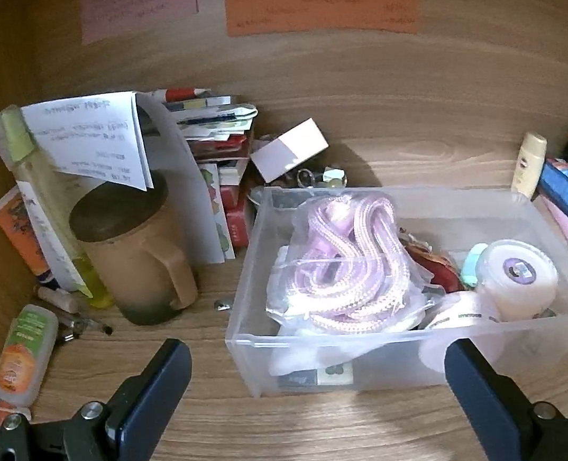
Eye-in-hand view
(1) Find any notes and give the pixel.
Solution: (319, 6)
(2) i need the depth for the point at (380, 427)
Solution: approximately 181 millimetres
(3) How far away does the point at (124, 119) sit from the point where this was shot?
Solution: approximately 173 millimetres
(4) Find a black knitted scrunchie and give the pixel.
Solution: I can't answer that: there isn't a black knitted scrunchie in the photo.
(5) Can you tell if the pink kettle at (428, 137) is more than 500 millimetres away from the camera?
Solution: I don't see any pink kettle in this image.
